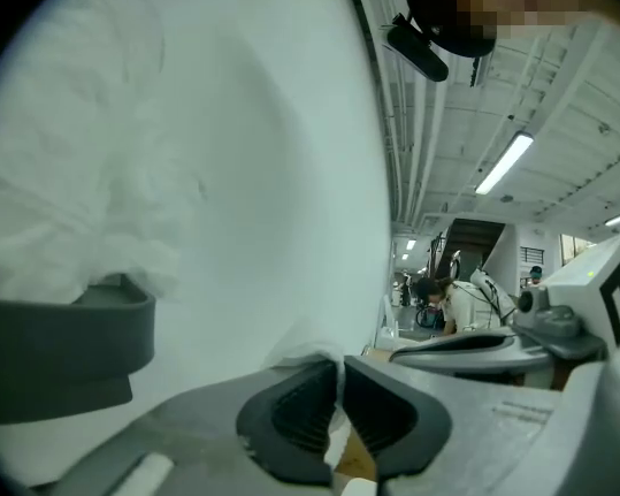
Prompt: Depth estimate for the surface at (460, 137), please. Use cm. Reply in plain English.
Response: Close to 133.3 cm.

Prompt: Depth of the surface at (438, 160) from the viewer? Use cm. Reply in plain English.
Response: About 174.7 cm from the camera.

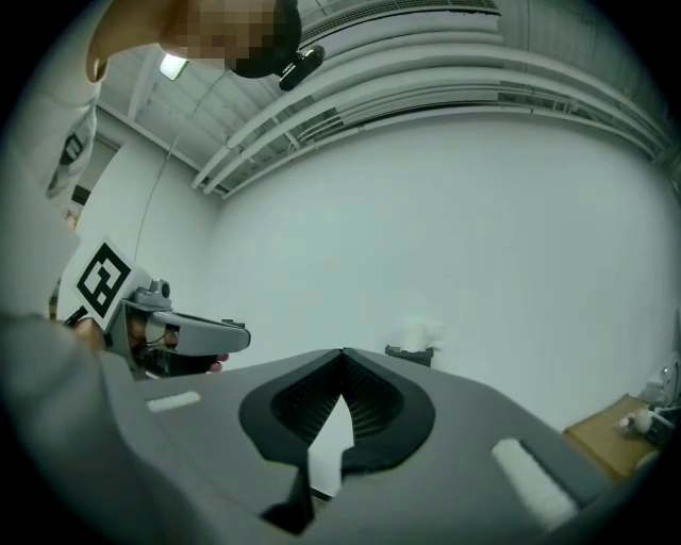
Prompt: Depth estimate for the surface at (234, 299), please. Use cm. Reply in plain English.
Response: Close to 111.2 cm.

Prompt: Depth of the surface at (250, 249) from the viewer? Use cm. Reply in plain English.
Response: About 118.6 cm from the camera.

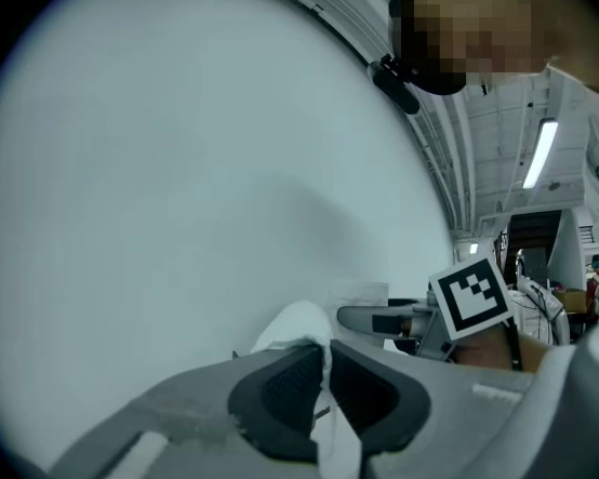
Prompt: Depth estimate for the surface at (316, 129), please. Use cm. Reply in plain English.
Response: Close to 32.5 cm.

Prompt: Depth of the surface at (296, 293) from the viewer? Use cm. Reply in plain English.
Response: About 25.4 cm from the camera.

